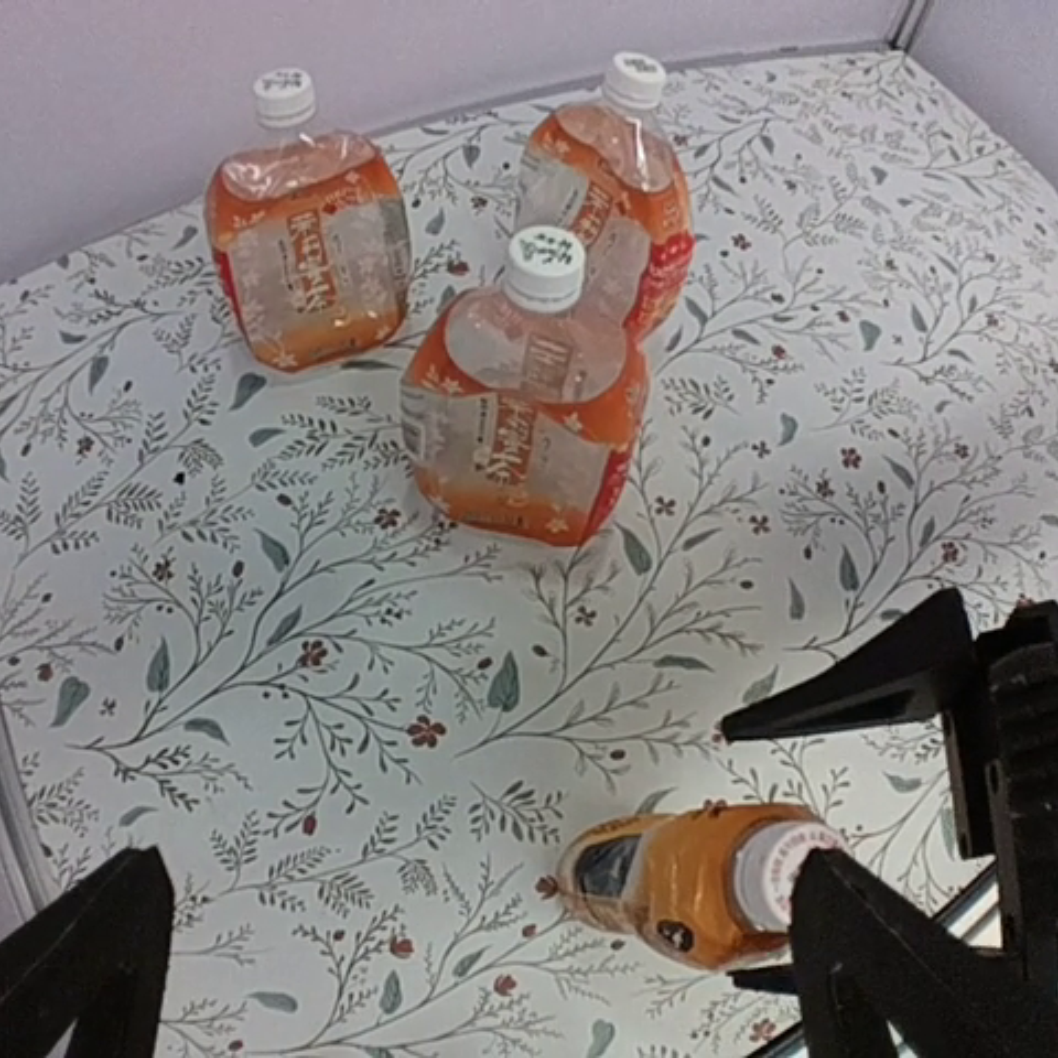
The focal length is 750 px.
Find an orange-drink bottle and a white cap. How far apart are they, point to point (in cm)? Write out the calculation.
Orange-drink bottle: at (600, 177), depth ≈ 38.1 cm
White cap: at (545, 263), depth ≈ 27.8 cm
Offset in the image plane ≈ 9.9 cm
Depth offset = 38.1 − 27.8 = 10.3 cm
Total distance = √(offset in the image plane² + depth offset²) = √(9.9² + 10.3²) = 14.3 cm
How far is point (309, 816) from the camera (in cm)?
36.7
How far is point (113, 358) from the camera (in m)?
0.483
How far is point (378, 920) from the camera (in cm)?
34.6
